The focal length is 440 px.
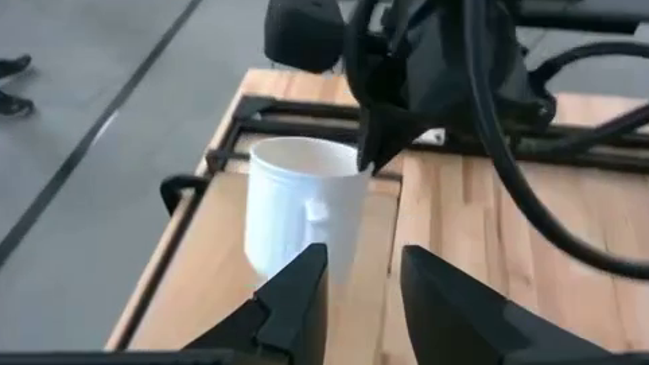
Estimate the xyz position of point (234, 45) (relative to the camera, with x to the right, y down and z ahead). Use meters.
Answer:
(-0.527, -0.808, 2.570)

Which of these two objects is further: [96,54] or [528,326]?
[96,54]

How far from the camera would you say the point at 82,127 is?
6.918 ft

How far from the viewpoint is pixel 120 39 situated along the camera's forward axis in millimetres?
2678

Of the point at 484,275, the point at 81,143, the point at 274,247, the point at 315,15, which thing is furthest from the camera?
the point at 81,143

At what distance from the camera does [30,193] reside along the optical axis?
182.4 cm

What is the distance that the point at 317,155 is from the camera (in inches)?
13.76

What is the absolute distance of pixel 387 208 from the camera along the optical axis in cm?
44.1

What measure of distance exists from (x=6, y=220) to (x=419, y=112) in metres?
2.017

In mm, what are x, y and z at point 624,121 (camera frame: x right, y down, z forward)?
(407, -82, 587)

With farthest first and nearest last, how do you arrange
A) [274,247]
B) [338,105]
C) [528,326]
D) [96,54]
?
[96,54]
[338,105]
[274,247]
[528,326]

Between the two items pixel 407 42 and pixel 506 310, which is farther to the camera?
pixel 407 42

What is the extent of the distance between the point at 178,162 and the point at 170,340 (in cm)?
166.1

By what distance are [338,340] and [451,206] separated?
1.083 feet

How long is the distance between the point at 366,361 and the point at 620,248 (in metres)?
0.418

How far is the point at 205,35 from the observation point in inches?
104.57

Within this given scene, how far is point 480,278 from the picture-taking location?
0.542 meters

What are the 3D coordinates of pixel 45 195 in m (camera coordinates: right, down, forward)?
(-1.166, 0.056, 1.808)

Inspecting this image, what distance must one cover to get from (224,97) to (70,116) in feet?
2.517

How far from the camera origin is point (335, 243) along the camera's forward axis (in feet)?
0.991

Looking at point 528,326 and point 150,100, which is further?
point 150,100

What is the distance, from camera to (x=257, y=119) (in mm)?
739

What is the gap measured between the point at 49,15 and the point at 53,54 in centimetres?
57.2
